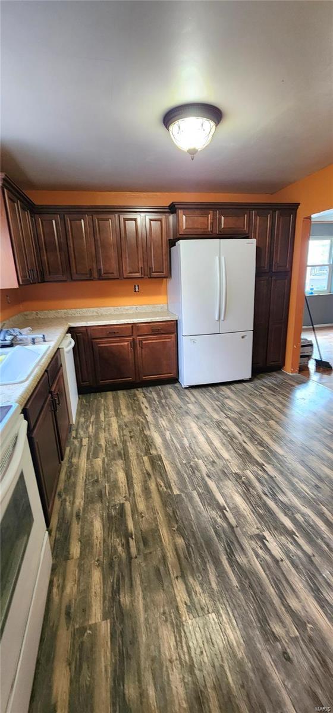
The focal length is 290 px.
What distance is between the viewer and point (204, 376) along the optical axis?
143 inches

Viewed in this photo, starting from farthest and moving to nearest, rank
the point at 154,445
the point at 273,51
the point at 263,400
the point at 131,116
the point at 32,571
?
the point at 263,400 > the point at 154,445 > the point at 131,116 > the point at 273,51 > the point at 32,571

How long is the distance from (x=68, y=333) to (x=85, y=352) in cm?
32

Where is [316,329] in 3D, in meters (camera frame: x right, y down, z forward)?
(3.39, -0.61, 6.59)

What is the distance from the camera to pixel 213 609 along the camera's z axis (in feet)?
4.15

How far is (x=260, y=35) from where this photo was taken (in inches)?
53.1

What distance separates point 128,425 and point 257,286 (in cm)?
241

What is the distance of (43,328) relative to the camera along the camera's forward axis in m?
2.96

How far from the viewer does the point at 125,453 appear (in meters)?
2.39

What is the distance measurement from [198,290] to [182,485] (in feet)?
7.01

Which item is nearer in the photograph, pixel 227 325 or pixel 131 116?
pixel 131 116

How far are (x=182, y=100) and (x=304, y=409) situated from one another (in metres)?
2.80

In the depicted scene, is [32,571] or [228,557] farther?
[228,557]

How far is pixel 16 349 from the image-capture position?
2.12 metres

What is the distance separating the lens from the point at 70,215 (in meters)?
3.26

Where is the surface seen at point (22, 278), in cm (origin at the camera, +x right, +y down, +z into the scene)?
(-128, -69, 257)

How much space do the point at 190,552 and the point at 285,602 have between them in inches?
18.6

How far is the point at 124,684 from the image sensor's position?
41.1 inches

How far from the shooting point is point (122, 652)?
1.13 metres

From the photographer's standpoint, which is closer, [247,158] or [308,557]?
[308,557]

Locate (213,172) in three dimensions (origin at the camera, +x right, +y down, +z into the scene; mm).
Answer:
(498, -1945, 3062)

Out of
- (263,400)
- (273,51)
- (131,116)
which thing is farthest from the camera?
(263,400)

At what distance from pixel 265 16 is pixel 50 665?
277 centimetres
